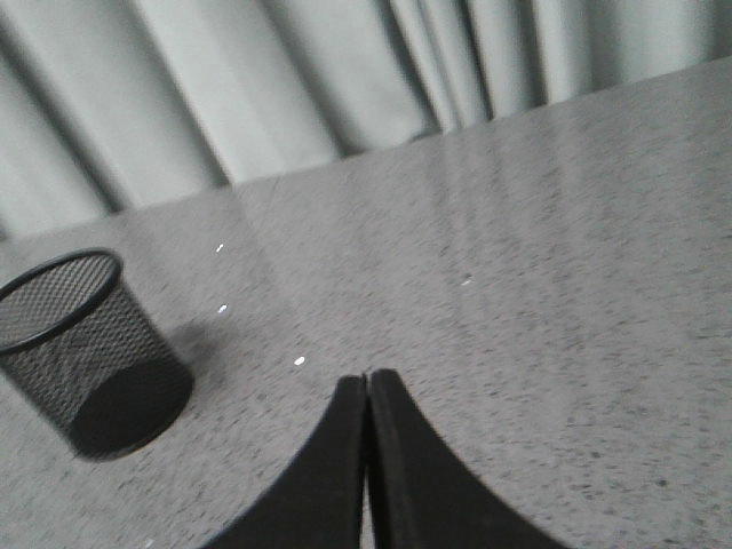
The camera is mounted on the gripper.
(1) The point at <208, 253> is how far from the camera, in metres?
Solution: 0.516 metres or so.
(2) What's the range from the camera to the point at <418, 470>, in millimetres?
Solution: 76 millimetres, roughly.
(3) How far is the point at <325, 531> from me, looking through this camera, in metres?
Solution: Approximately 0.063 metres.
